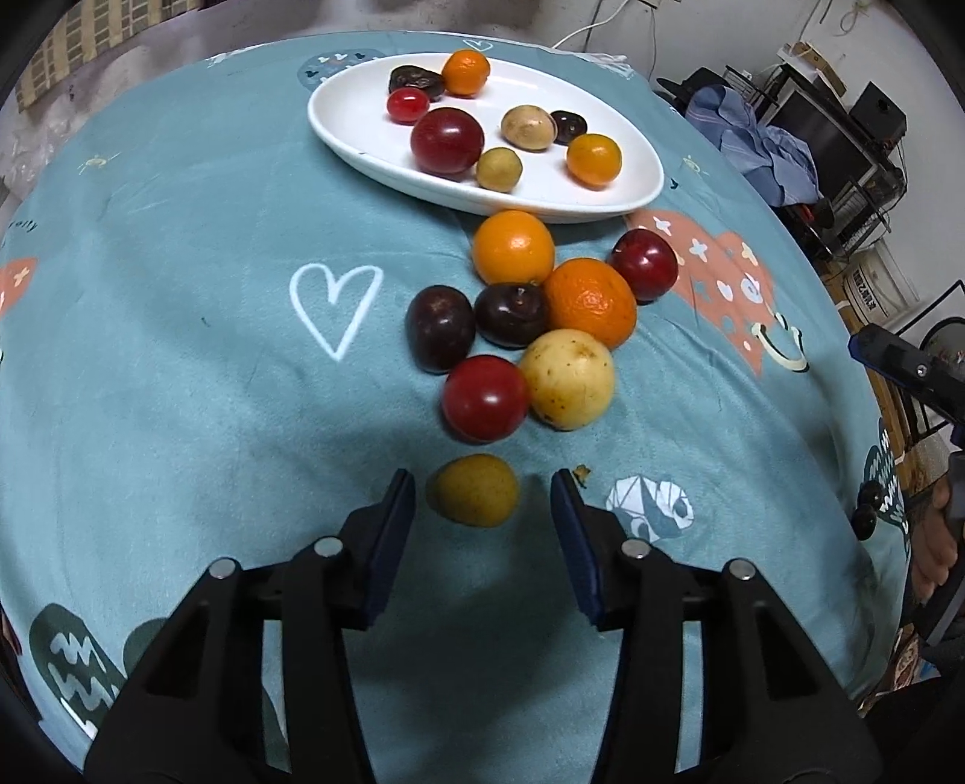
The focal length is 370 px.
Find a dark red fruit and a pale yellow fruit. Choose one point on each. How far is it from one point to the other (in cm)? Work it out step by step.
Dark red fruit: at (487, 393), depth ≈ 12.2 cm
Pale yellow fruit: at (567, 368), depth ≈ 12.7 cm
Difference in the image plane ≈ 2.9 cm
Depth difference = 12.7 - 12.2 = 0.5 cm
Straight-line distance = √(difference in the image plane² + depth difference²) = √(2.9² + 0.5²) = 2.9 cm
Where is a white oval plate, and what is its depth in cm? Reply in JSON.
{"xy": [347, 107], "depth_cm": 19.8}
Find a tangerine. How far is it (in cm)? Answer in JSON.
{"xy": [588, 295], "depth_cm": 14.4}
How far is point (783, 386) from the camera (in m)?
0.20
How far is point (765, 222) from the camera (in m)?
0.28
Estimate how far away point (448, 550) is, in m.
0.12
